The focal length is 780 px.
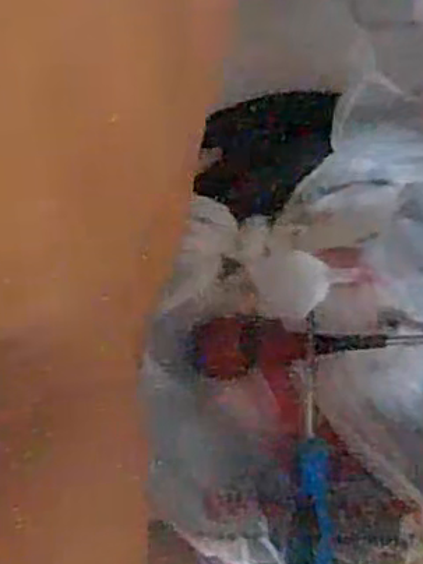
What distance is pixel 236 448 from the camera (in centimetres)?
50.2

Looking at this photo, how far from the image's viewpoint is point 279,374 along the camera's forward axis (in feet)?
1.67

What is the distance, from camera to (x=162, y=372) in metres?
0.51

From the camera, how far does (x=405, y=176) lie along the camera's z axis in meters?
0.50

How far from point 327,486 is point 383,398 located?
0.07 m

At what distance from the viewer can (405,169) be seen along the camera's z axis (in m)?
0.50

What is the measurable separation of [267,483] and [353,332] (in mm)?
114

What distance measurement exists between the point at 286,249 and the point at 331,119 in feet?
0.28

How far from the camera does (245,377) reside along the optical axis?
511mm

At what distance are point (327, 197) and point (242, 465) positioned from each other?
0.18m

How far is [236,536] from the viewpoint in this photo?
496 millimetres

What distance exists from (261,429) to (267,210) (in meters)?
0.14

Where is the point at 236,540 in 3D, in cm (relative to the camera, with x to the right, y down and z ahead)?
(1.7, 16.9, 49.6)

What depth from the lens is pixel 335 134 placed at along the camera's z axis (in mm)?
502

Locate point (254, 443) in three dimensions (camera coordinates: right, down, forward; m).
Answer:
(0.029, 0.105, 0.502)

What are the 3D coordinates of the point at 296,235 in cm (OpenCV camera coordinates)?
(5.6, -3.0, 51.6)

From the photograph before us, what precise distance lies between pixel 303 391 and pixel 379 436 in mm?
57

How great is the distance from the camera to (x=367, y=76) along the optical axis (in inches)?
19.86
